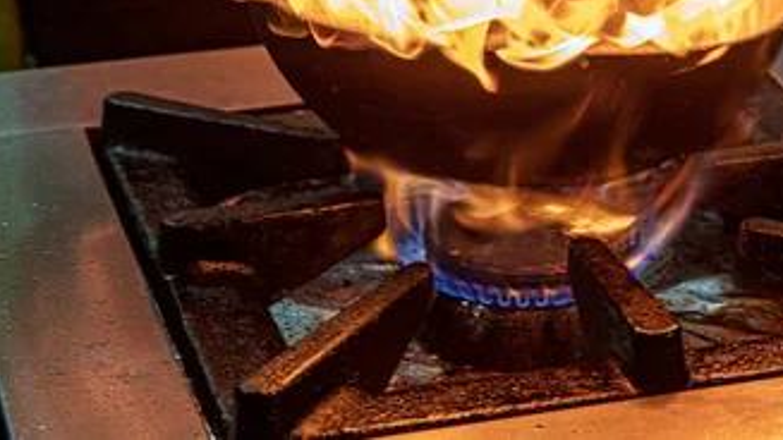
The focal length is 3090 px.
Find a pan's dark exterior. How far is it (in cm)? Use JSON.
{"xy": [523, 108], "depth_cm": 172.1}
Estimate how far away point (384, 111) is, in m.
1.759
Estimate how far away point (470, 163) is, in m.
1.757
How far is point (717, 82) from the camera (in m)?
1.745
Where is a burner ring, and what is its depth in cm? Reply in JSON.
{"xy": [499, 264], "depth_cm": 181.5}
